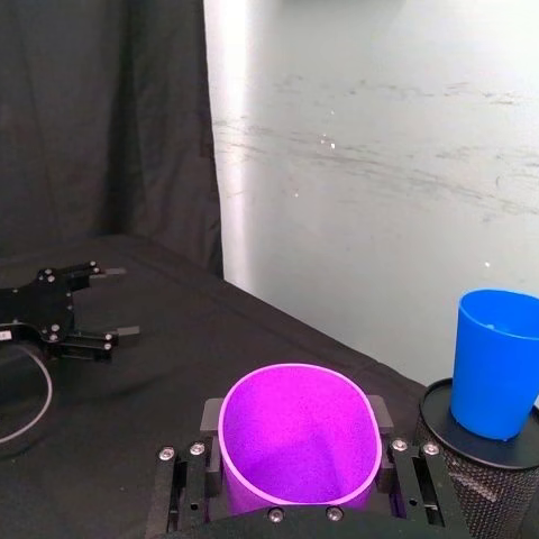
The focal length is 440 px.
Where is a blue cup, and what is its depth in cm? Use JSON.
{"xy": [515, 343], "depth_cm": 24.3}
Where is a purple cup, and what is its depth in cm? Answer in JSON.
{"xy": [299, 435], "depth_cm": 16.8}
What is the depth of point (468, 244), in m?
0.697
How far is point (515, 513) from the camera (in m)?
0.277
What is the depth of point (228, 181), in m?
1.084
